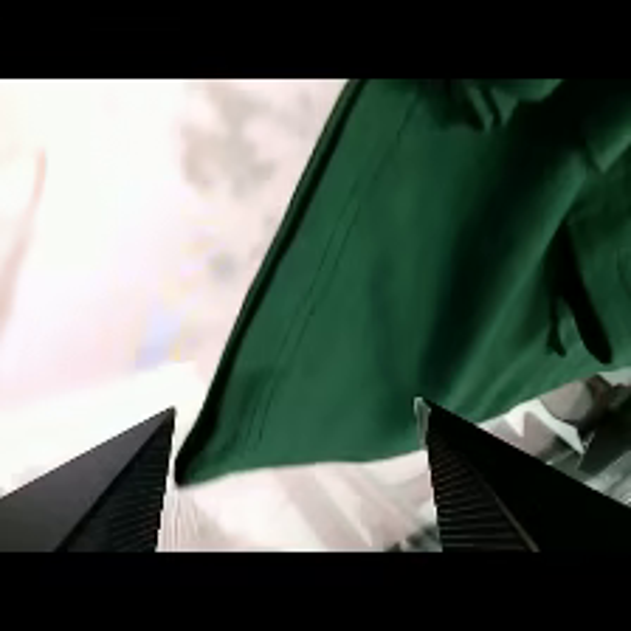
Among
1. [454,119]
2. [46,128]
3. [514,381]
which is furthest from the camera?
[514,381]

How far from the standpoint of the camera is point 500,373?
291 millimetres

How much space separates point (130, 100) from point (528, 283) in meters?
0.177

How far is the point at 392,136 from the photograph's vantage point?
0.184m

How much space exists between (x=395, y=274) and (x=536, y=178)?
5.5cm

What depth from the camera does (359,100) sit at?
0.169 metres

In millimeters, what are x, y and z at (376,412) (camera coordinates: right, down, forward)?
(33, 35, 271)

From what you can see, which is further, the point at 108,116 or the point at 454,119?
the point at 454,119

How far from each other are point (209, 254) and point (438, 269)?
0.321ft

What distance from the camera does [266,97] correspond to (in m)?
0.152

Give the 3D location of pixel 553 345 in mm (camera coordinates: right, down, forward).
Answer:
(110, 8, 286)

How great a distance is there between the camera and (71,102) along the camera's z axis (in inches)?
4.98

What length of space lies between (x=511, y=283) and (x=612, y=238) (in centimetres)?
4.0

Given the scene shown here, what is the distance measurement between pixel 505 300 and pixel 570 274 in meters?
0.030

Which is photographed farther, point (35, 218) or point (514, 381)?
point (514, 381)

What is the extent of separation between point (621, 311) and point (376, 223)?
10.9 centimetres

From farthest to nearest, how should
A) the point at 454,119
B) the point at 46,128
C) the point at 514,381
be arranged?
the point at 514,381, the point at 454,119, the point at 46,128

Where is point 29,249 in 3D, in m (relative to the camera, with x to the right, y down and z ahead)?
(-0.054, -0.016, 0.137)

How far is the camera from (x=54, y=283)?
0.145 meters

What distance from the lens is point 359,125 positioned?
17.4 cm

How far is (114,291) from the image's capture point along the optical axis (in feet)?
0.510

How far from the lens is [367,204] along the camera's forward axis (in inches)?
7.69

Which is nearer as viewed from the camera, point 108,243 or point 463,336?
point 108,243
